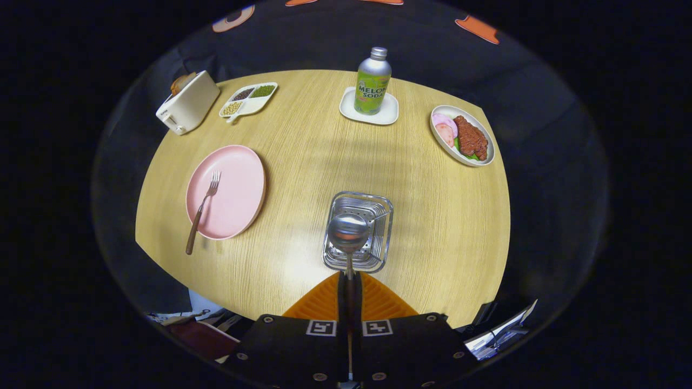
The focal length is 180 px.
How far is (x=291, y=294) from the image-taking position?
254 mm

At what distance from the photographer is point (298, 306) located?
84 mm

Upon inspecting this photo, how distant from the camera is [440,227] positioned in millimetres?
291

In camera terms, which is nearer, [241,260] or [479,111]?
[241,260]

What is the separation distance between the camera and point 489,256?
27.8cm

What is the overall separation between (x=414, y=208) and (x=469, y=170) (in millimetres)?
183

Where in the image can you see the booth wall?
[324, 38]

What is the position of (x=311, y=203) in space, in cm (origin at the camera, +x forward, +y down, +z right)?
(29.4, 0.4, -6.6)

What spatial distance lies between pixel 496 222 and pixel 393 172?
0.281 metres

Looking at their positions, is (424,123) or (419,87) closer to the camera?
(424,123)

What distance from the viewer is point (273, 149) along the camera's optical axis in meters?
0.316

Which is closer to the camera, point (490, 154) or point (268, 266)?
point (268, 266)

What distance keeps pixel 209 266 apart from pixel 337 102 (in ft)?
1.657

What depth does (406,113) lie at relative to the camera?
356 mm

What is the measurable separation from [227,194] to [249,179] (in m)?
0.059

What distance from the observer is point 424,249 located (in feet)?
0.915

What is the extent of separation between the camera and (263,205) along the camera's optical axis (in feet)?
0.947

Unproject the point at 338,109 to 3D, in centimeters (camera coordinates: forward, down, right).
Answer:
(34.9, -24.0, -2.6)
